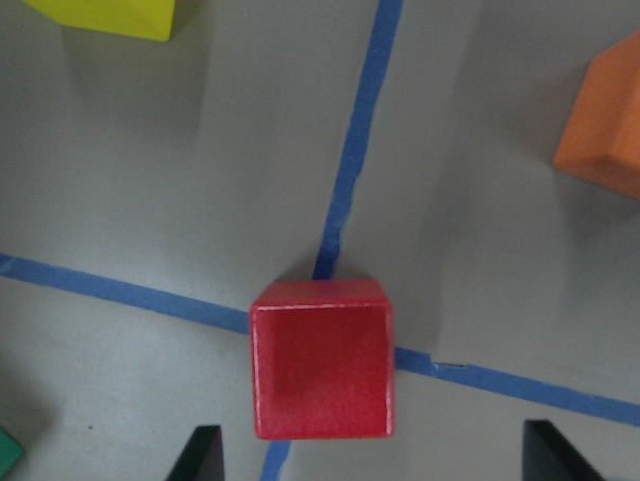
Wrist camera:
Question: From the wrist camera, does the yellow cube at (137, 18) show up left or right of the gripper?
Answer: left

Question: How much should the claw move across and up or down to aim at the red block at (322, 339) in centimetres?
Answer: left: 1.5 centimetres, then up: 2.7 centimetres

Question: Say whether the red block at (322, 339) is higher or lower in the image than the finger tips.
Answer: higher

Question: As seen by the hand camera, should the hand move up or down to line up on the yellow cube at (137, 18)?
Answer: up

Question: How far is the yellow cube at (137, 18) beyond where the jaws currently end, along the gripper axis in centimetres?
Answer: 3.9 centimetres

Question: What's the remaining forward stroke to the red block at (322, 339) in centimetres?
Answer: 1.2 centimetres

